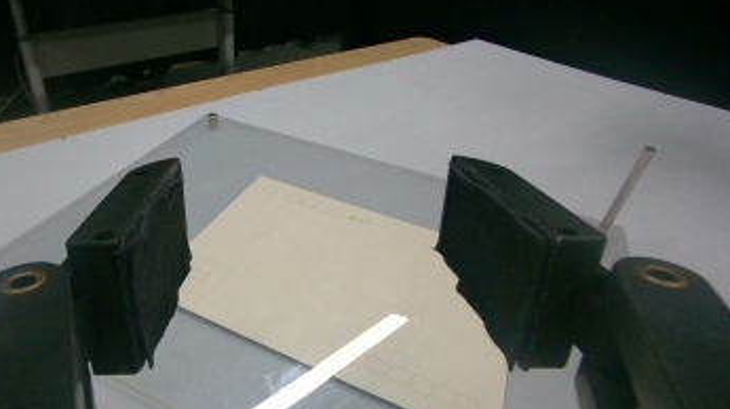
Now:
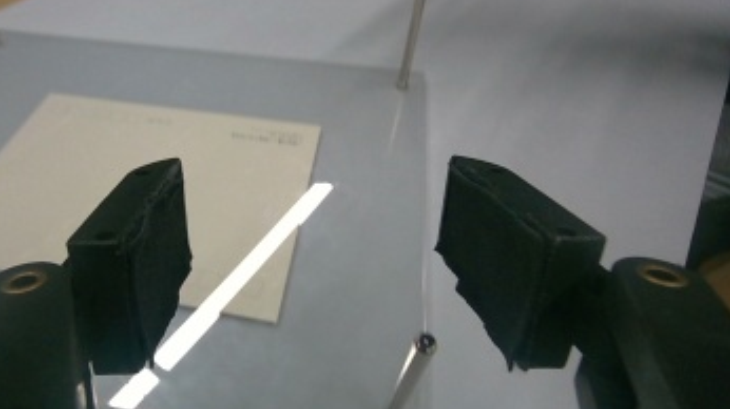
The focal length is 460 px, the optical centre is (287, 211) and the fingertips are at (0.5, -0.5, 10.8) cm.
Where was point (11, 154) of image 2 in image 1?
[225, 221]
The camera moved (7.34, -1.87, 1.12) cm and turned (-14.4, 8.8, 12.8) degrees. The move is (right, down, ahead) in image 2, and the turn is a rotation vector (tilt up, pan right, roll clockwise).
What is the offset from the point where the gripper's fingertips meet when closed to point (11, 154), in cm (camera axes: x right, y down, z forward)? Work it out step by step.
Match in image 1: (225, 221)
Lens distortion: small
Without the rotation = (225, 221) rotated by (14.4, -8.8, -12.8) degrees = (140, 125)
Parallax in x = 140 - 11 = 129 px
Pixels from centre = 140 - 287 = -147 px
Depth = (focal length · move right - pixels from centre · move ahead) / parallax = (460 · 7.34 - (-147) · 1.12) / 129 = (3376.4 - (-164.64)) / 129 = 3541.04 / 129 = 27.4 cm
Right of the camera ≈ -16.6 cm
Down from the camera ≈ -3.4 cm
From the fingertips = (right, down, depth) - fingertips = (-16.6, -3.4, 27.4) - (0.5, -0.5, 10.8) = (-17.1, -2.9, 16.6) cm
Would the fingertips close on that exact spot? no
